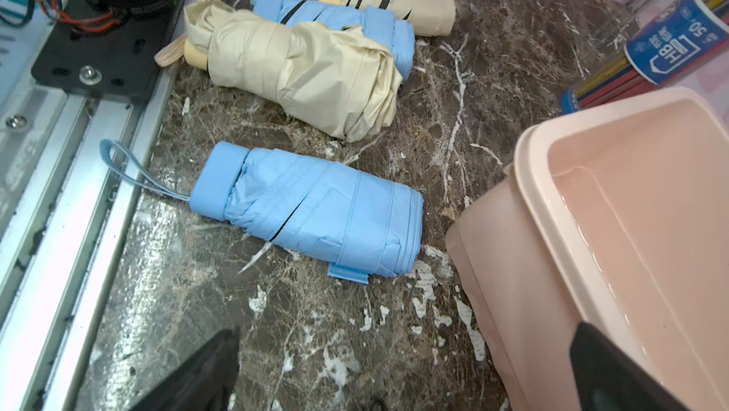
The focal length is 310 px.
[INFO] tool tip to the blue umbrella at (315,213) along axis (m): 0.123
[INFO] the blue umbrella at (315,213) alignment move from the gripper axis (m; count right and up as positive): (-0.059, -0.037)
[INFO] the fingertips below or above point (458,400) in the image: above
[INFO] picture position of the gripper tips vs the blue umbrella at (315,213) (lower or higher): lower
